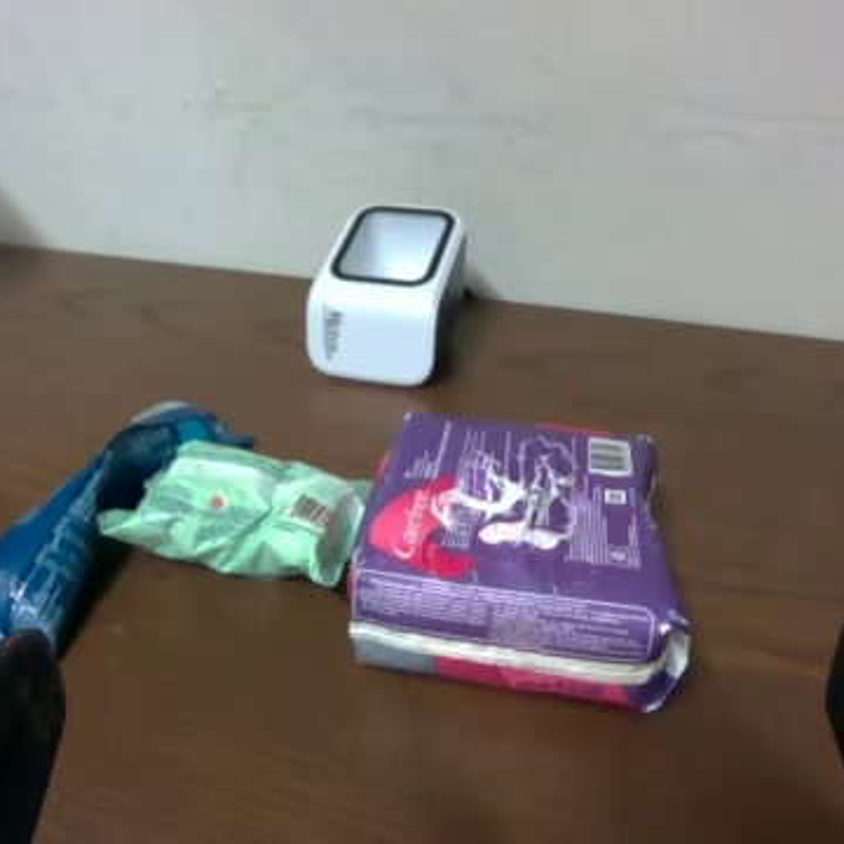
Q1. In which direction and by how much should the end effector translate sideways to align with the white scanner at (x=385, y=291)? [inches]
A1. Left: 1.3 in.

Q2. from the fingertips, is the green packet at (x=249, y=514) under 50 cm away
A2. Yes.

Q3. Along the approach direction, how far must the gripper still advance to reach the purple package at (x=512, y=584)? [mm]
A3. 150 mm.

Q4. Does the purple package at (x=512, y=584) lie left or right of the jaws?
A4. Right.

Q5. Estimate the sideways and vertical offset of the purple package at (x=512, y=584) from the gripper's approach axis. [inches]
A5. Right: 1.1 in / down: 3.7 in.

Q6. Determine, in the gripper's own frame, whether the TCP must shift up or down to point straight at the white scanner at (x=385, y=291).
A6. Down.

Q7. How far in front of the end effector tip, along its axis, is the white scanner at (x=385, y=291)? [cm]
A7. 39.5 cm.

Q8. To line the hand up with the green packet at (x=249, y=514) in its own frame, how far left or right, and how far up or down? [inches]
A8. Left: 3.3 in / down: 4.3 in.

